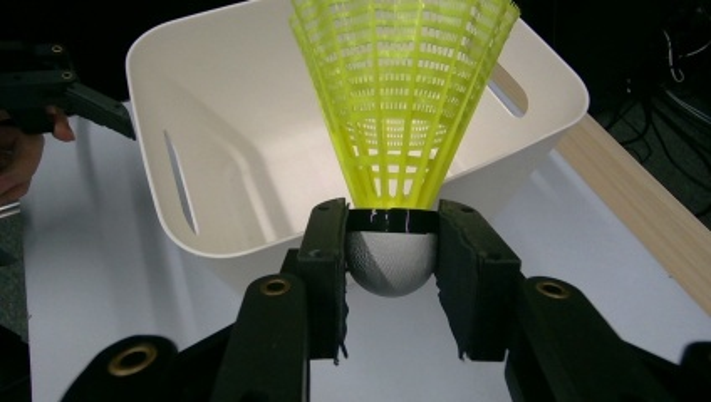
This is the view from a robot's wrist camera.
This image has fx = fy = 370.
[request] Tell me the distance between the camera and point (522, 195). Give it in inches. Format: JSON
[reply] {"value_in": 14.1}
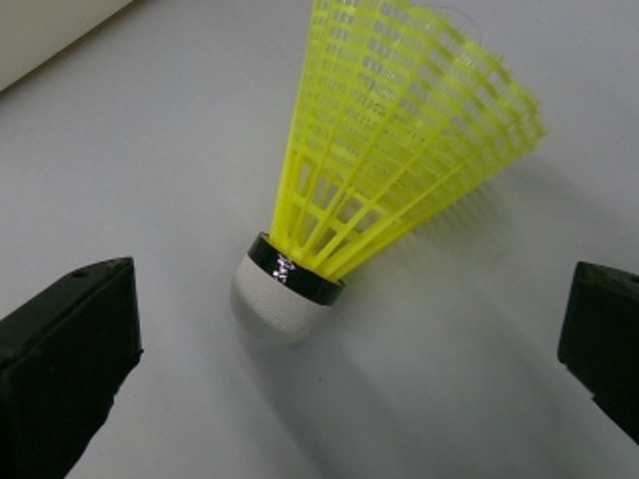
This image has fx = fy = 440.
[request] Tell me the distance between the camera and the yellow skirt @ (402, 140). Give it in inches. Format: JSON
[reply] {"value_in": 3.6}
